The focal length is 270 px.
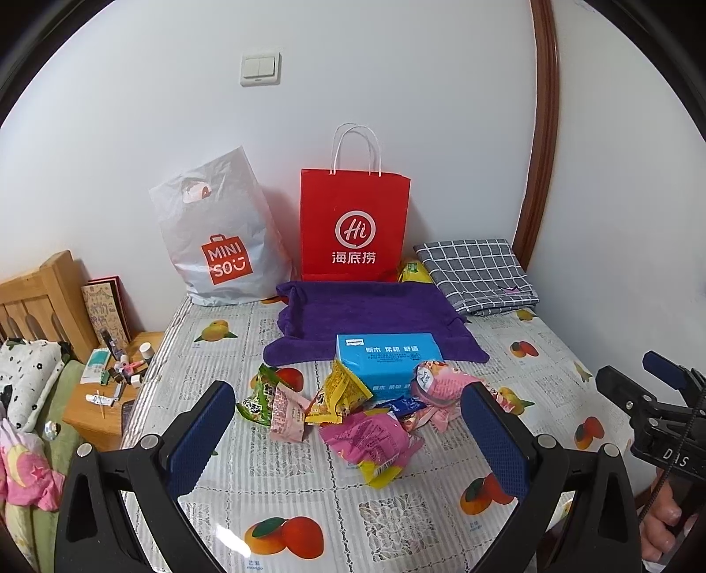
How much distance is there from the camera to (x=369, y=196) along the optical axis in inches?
20.35

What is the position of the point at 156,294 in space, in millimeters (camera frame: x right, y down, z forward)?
(-562, -35, 649)

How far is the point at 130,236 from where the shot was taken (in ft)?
1.767

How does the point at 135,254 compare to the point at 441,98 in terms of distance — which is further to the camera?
the point at 135,254

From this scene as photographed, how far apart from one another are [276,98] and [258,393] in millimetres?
583

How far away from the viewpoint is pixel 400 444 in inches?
10.36

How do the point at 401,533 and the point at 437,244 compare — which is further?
the point at 437,244

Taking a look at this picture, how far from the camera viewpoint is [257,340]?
0.468 metres

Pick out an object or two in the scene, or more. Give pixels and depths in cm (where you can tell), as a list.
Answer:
- tablecloth (221, 531)
- red paper bag (355, 229): 55.3 cm
- wall (397, 88): 47.5 cm

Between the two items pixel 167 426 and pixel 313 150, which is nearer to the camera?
pixel 167 426

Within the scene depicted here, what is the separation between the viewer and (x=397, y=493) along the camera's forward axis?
0.255 m

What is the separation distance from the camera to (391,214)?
548 mm

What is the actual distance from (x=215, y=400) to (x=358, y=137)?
2.034ft

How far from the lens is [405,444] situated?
0.268m

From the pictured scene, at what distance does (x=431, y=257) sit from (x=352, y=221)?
0.808 ft

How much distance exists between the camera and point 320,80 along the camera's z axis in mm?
443

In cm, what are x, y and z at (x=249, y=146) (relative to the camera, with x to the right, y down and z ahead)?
(-22.2, -35.7, 50.3)

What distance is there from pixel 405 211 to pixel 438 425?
1.407 feet
